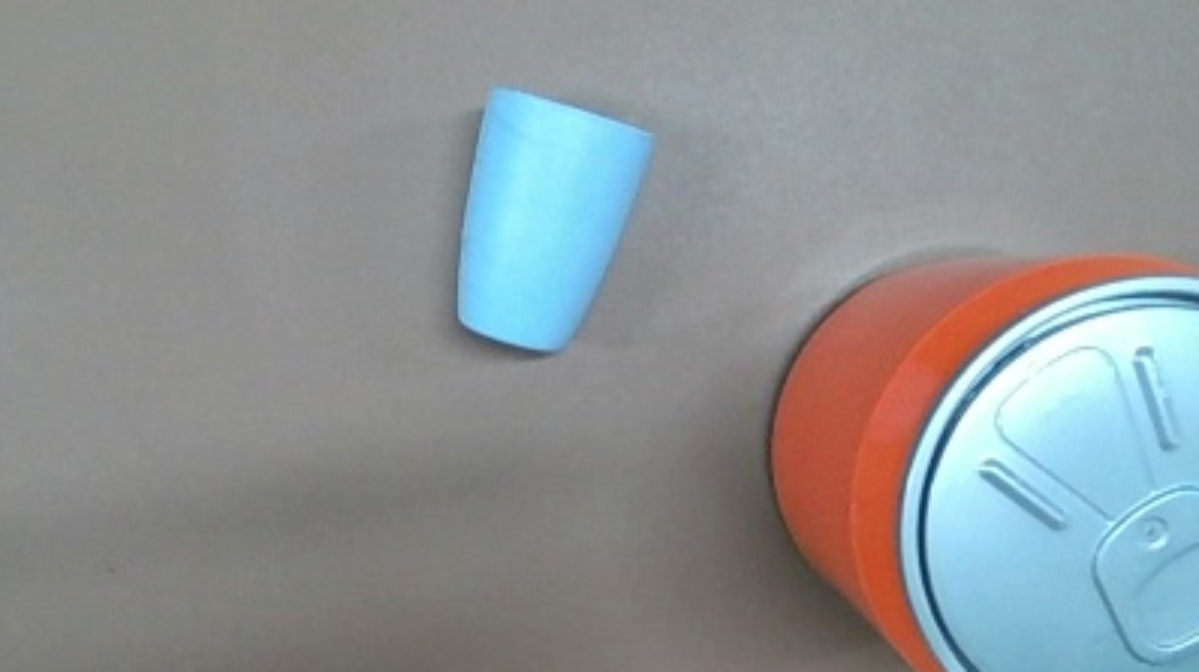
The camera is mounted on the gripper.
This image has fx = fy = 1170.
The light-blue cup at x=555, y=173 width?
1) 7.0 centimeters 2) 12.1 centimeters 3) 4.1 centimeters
1
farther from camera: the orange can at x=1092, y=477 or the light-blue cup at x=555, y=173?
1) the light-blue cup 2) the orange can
1
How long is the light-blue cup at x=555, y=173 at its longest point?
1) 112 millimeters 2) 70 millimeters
1
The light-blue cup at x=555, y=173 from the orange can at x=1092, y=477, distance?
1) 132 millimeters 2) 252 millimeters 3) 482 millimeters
2
